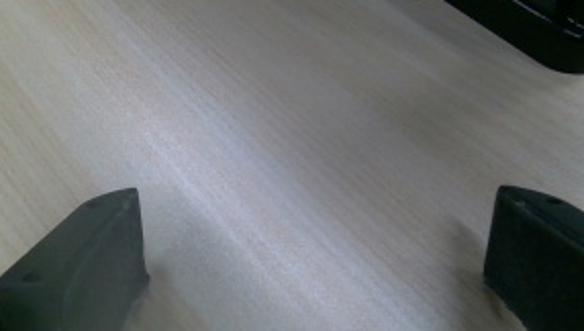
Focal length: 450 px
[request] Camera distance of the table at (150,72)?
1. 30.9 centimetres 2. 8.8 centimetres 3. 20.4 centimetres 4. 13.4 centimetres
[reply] 4
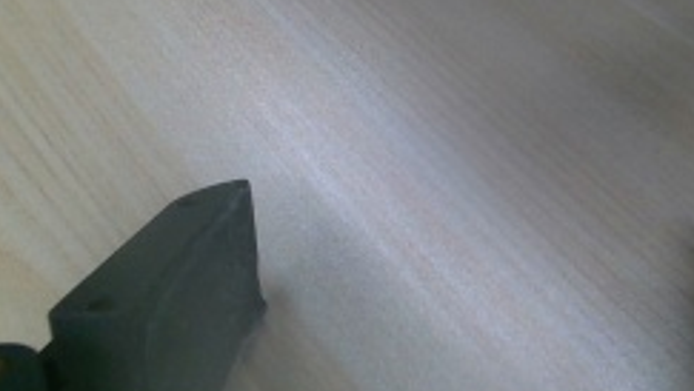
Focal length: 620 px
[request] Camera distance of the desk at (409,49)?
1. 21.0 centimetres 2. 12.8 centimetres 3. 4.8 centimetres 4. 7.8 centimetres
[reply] 2
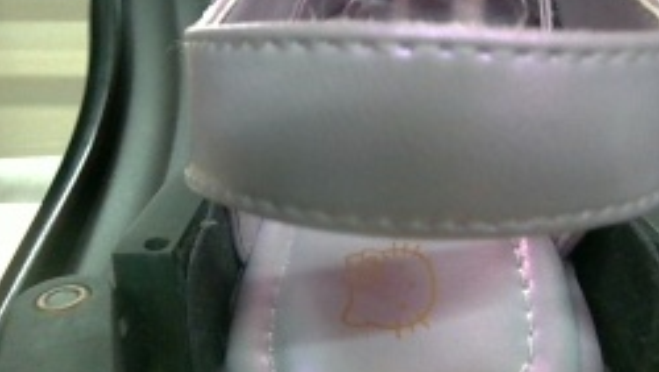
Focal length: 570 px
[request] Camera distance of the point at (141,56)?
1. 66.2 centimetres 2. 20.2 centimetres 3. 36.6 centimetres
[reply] 2
